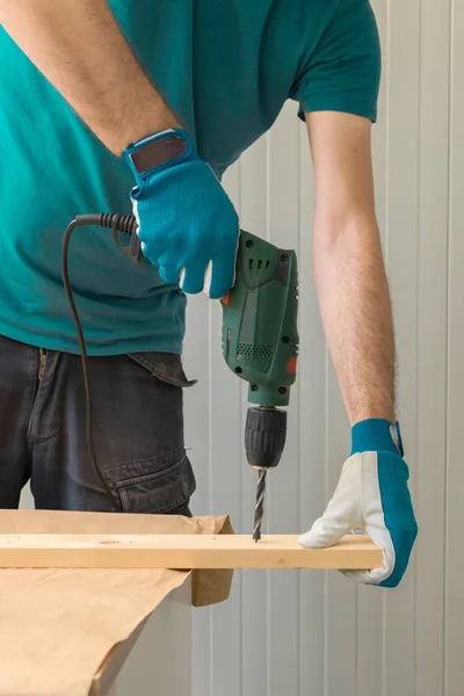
Question: At what distance from the camera does the drill bit appear? Reply in plain English.
Answer: It's 1.26 m away.

Question: Planning a pinch grasp on the blue work glove at (371, 502): how wide is it? Reply in plain English.
Answer: It's about 0.09 m across.

Question: I'm curious how wide the drill bit is. Reply in plain English.
Answer: That'd be about 0.01 m.

